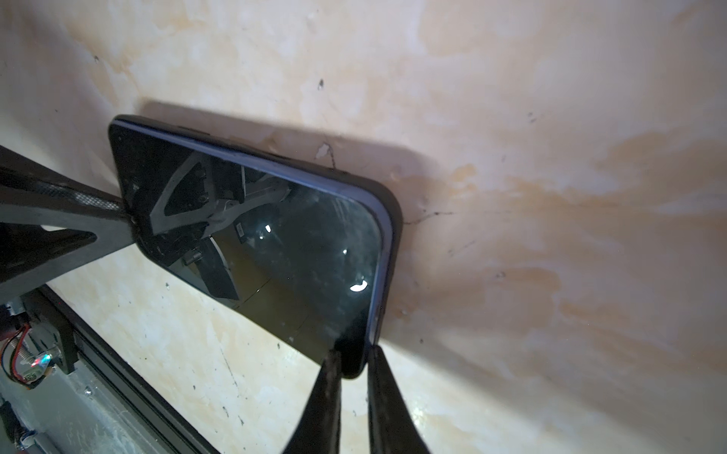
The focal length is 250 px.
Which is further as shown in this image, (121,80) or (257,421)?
(257,421)

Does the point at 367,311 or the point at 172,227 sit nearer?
the point at 367,311

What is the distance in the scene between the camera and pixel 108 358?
235 mm

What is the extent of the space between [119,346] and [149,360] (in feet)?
0.15

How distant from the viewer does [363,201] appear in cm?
7.5

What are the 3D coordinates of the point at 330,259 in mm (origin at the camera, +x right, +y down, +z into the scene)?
(-8, 14, 85)

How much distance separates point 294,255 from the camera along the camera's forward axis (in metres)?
0.09

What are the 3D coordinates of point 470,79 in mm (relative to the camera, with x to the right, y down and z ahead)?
(32, -35, 70)

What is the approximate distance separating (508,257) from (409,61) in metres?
0.06

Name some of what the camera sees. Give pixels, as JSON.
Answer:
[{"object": "glass", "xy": [275, 243]}]

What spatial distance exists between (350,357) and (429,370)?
1.24 inches

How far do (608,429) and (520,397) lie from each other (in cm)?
2.3

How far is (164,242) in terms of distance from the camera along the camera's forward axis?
0.13m

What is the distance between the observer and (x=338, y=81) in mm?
85

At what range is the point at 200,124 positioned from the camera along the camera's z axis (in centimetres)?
11.6

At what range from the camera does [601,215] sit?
0.07 meters

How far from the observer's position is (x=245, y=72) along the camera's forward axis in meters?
0.10
